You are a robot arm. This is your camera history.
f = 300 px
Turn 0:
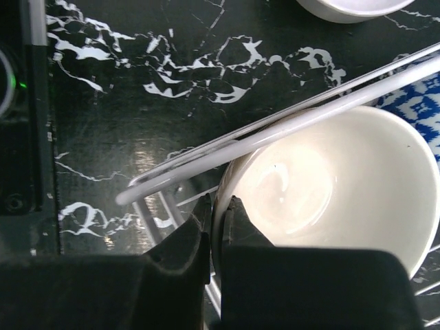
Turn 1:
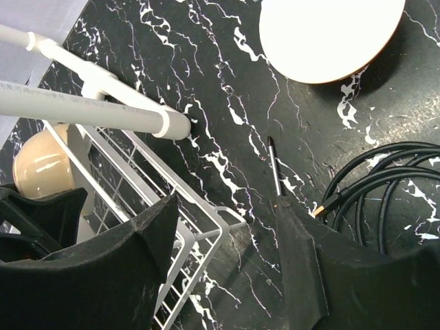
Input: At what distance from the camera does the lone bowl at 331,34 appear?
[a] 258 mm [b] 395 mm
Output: a
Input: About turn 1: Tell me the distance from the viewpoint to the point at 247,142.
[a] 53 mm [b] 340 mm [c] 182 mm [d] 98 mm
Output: b
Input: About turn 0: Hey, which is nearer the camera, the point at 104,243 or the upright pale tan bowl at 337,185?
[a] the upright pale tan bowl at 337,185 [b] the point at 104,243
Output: a
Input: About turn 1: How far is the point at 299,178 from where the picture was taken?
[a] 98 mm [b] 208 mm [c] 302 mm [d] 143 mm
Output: c
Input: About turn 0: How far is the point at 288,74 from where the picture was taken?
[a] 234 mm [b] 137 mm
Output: a
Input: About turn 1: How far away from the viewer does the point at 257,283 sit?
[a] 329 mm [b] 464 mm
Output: a
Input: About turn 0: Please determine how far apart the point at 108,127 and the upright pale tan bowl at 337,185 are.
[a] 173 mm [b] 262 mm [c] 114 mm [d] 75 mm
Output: a
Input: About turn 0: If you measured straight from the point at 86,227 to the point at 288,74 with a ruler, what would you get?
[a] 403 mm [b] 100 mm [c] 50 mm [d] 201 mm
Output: d
